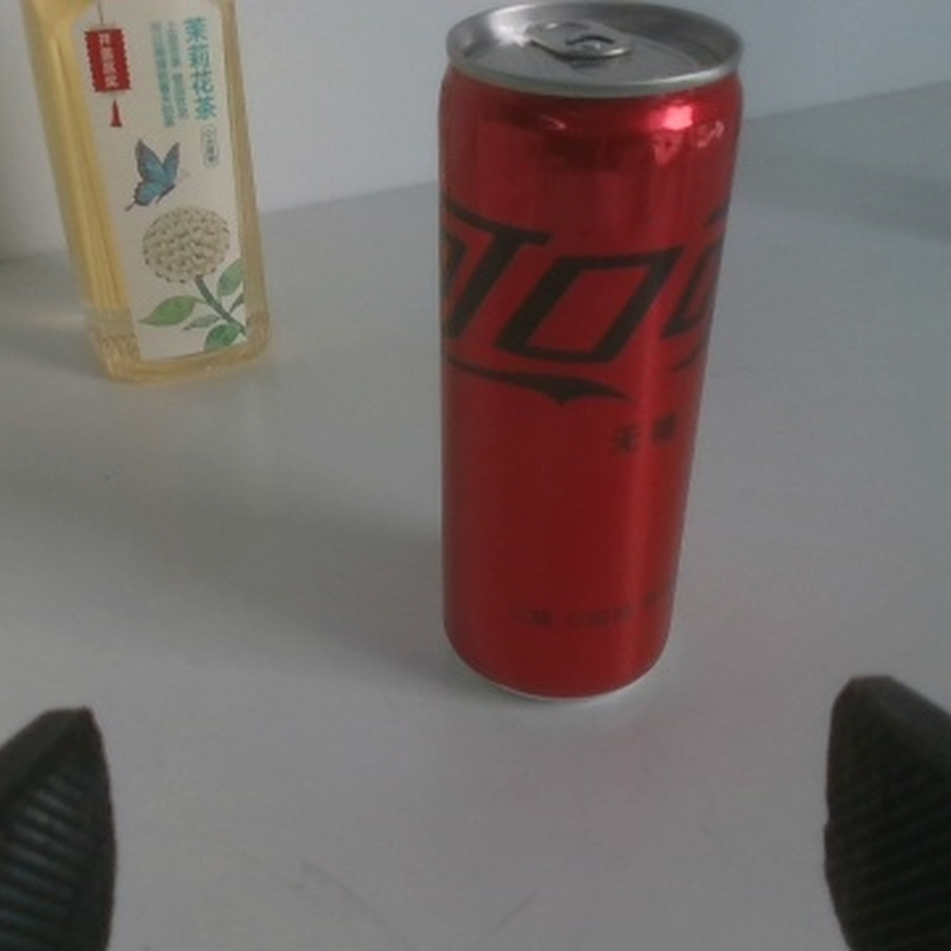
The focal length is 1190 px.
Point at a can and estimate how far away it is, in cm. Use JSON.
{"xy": [587, 357], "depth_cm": 22.8}
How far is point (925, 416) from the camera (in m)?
0.39
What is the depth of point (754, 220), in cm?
52.0
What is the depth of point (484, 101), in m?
0.21
